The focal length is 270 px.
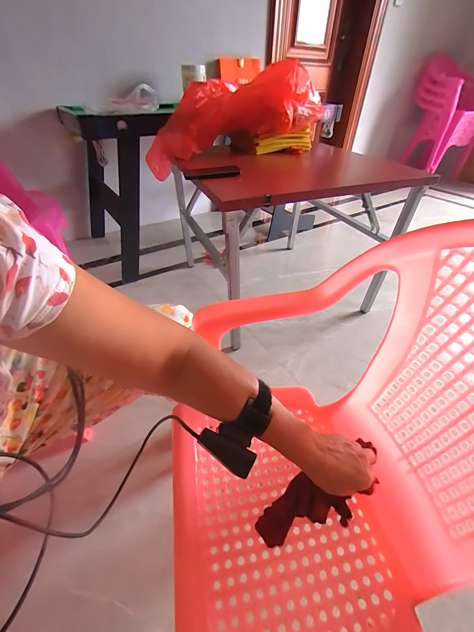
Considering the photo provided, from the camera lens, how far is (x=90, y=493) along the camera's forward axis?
2.070ft

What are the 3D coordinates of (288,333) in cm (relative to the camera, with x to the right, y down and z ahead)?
(20.1, 6.7, 103.4)

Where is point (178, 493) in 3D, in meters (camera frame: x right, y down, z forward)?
(-0.084, 0.253, 0.377)

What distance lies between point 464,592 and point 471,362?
1.806 feet

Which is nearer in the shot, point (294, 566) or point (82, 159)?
point (294, 566)

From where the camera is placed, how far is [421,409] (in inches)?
14.04

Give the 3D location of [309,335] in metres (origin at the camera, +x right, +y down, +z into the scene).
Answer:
(0.282, 0.075, 1.032)

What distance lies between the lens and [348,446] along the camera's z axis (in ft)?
1.140

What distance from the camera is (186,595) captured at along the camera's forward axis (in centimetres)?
30.0

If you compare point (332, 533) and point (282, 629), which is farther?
point (332, 533)

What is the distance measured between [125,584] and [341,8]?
2.916 metres

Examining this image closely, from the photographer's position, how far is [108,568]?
1.760 feet

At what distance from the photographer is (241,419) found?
309 mm

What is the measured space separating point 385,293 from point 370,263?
98.1 centimetres

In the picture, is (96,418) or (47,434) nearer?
(47,434)

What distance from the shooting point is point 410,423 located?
1.221 feet

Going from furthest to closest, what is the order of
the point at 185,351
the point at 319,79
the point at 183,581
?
the point at 319,79, the point at 183,581, the point at 185,351

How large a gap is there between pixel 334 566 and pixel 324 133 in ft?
5.604

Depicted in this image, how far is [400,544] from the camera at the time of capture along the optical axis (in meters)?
0.335

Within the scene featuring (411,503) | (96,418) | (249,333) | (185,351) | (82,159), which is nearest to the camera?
(185,351)

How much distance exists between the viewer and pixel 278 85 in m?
0.830

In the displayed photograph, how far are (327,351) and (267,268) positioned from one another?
65.4cm

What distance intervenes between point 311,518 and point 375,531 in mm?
83
